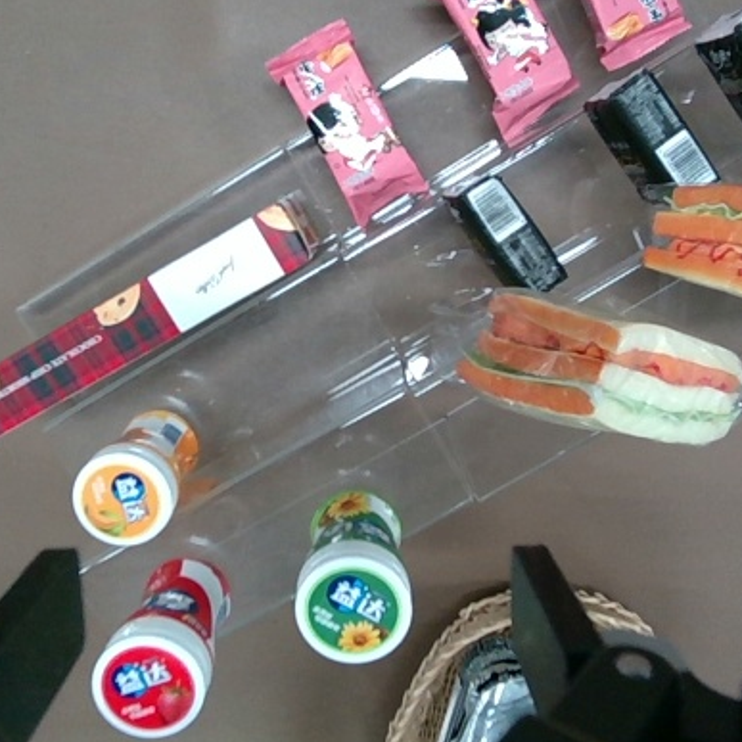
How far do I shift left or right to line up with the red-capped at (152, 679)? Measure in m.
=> left 0.085
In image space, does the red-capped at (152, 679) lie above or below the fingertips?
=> below
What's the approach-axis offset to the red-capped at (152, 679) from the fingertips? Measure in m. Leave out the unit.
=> 0.177
